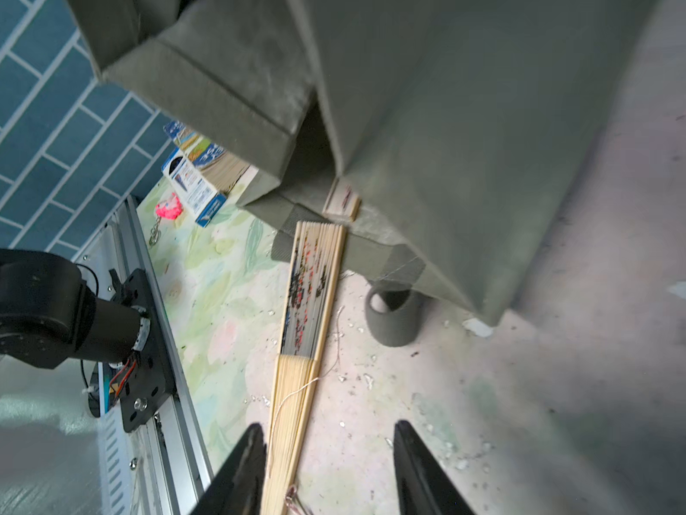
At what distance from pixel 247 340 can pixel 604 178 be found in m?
0.288

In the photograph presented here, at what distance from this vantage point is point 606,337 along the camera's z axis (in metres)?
0.164

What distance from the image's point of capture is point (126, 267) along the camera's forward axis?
421 millimetres

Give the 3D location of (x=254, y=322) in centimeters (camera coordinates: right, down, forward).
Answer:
(-8.6, 5.9, 27.4)

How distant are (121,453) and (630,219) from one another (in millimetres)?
461

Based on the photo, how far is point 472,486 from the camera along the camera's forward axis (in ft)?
0.529

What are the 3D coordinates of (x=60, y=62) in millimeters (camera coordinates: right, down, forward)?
(-390, -250, 375)

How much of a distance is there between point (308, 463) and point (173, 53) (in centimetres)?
25.0

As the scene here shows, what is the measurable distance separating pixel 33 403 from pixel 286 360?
1.565 ft

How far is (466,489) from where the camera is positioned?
0.162 metres

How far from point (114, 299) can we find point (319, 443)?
0.368 m

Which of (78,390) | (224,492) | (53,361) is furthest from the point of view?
(78,390)

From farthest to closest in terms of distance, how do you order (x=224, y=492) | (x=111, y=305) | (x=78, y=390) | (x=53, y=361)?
1. (x=78, y=390)
2. (x=111, y=305)
3. (x=53, y=361)
4. (x=224, y=492)

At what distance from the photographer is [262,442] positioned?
88mm

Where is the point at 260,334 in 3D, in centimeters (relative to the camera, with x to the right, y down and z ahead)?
(-7.8, 6.7, 26.6)

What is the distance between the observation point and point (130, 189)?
508 millimetres

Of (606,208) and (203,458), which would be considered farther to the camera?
(203,458)

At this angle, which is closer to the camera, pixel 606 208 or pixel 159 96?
pixel 159 96

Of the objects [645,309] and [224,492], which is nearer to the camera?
[224,492]

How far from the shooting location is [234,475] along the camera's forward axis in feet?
0.221

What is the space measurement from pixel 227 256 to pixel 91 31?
222 millimetres

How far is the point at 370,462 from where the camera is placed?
0.186 m

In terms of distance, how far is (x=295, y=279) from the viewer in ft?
0.804
